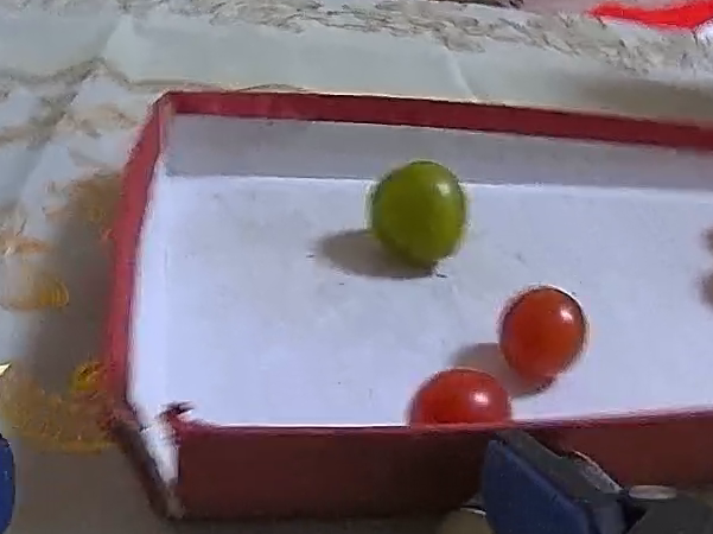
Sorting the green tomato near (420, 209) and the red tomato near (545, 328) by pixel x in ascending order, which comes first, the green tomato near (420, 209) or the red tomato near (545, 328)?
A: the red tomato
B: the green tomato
B: the green tomato
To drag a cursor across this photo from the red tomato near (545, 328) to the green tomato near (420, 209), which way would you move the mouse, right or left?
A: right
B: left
B: left
